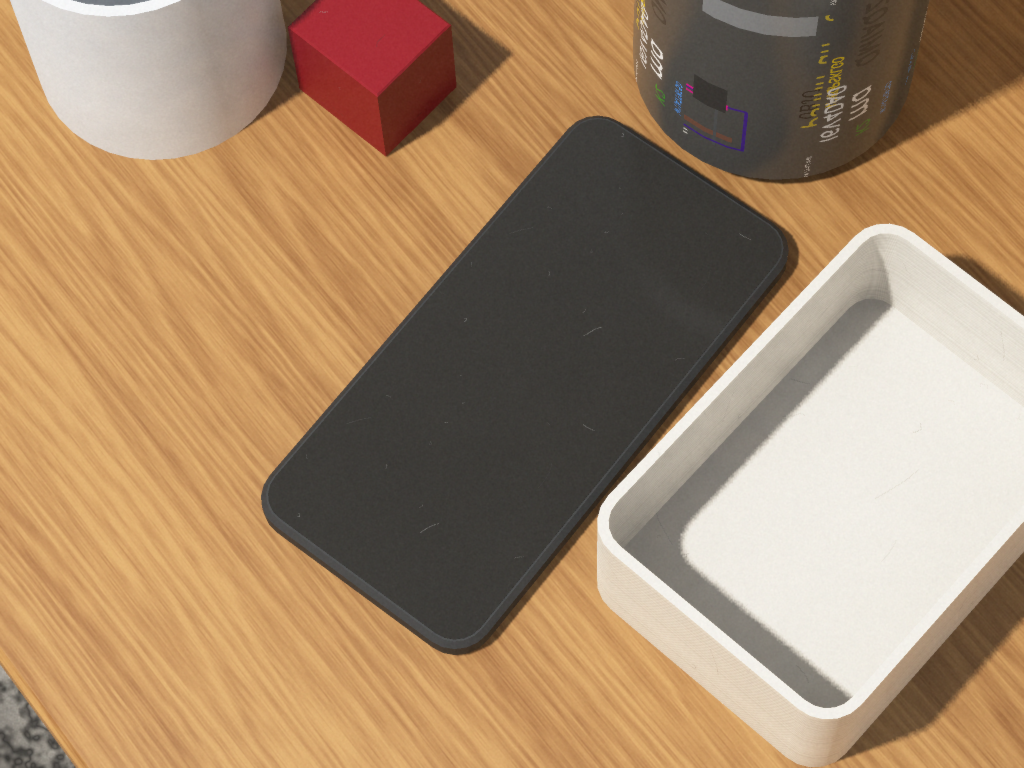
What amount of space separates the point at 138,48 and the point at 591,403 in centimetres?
14.9

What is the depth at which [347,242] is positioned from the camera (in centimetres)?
74.3

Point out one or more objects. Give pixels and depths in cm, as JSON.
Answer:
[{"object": "phone", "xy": [524, 383], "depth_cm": 71.6}]

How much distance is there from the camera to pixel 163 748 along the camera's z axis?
68.7 centimetres

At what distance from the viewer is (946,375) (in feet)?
2.36

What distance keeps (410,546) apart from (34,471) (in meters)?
0.10

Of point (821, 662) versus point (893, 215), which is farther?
point (893, 215)

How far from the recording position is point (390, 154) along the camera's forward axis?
753 millimetres

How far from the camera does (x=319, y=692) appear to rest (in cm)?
69.2

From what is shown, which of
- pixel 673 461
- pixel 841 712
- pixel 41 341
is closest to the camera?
pixel 841 712

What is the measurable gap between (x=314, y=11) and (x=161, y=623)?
6.64 inches

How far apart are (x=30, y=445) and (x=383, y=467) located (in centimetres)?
9.5

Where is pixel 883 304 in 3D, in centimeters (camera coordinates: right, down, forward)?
(9.9, -2.1, 72.8)

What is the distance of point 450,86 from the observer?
0.76 m

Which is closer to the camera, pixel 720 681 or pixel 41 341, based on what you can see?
pixel 720 681

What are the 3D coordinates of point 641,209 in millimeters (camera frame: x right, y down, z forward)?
(35, -47, 735)

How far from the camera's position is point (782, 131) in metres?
0.72

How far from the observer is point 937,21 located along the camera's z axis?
766 millimetres
